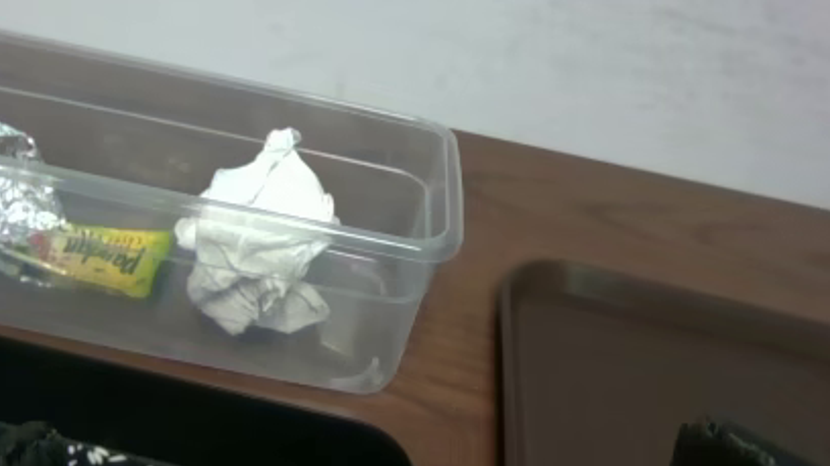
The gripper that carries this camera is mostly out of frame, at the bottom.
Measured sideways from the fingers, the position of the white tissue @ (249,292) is 2.0 inches to the left.
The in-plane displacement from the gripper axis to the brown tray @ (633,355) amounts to 6.1 inches to the right and 6.6 inches down.
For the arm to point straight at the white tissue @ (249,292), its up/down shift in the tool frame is 3.2 inches down.
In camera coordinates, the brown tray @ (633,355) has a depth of 15.2 inches.
